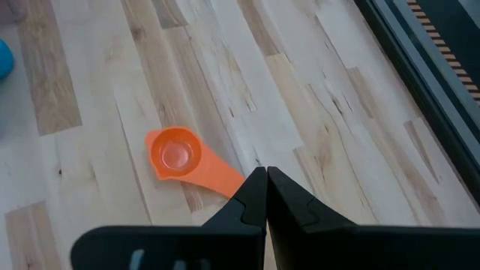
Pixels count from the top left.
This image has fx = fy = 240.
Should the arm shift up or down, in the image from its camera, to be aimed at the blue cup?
Up, toward the blue cup.

